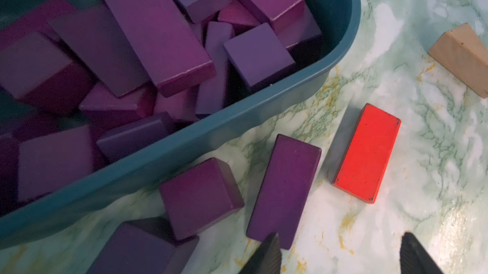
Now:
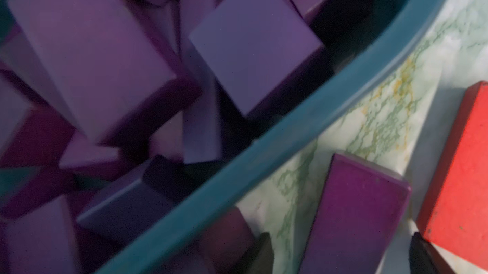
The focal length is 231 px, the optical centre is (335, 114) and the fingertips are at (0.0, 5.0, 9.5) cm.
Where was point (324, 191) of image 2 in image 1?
[272, 154]
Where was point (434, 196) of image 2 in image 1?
[342, 161]
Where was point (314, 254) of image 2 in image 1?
[265, 195]
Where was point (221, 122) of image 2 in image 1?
[225, 92]
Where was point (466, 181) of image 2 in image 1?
[357, 152]
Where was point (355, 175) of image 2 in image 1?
[291, 144]
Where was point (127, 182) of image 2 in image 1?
[148, 121]
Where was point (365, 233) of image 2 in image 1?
[299, 177]
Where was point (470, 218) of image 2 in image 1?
[359, 172]
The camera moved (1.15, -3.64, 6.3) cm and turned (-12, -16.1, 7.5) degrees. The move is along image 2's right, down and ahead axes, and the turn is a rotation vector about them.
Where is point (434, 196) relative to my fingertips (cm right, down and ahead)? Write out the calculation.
Match in image 1: (342, 161)
Lens distortion: small
Corrected for the turn = (342, 161) rotated by (12, 16.1, -7.5) degrees = (412, 107)
Shift in y = 107 − 196 = -89 px
Pixels from centre = 107 − 114 = -7 px
Depth = (focal length × move down − pixels from centre × move ahead) / shift = (231 × (-3.64) − (-7) × 6.3) / (-89) = (-840.84 − (-44.1)) / (-89) = -796.74 / (-89) = 9.0 cm
Right of the camera ≈ 3.8 cm
Down from the camera ≈ 3.0 cm
Offset = (right, down, depth) − fingertips = (3.8, 3.0, 9.0) − (0.0, 5.0, 9.5) = (3.8, -2.0, -0.5) cm
Is that point where the fingertips would close? no
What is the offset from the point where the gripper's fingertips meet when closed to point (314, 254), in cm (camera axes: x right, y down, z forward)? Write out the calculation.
Match in image 1: (265, 195)
Lens distortion: small
Corrected for the turn = (265, 195) rotated by (12, 16.1, -7.5) degrees = (341, 145)
Shift in y = 145 − 254 = -109 px
Pixels from centre = 145 − 114 = 31 px
Depth = (focal length × move down − pixels from centre × move ahead) / shift = (231 × (-3.64) − 31 × 6.3) / (-109) = (-840.84 − 195.3) / (-109) = -1036.14 / (-109) = 9.5 cm
Right of the camera ≈ -0.9 cm
Down from the camera ≈ 5.5 cm
Offset = (right, down, depth) − fingertips = (-0.9, 5.5, 9.5) − (0.0, 5.0, 9.5) = (-0.9, 0.5, 0.0) cm
Is that point where the fingertips would close? yes
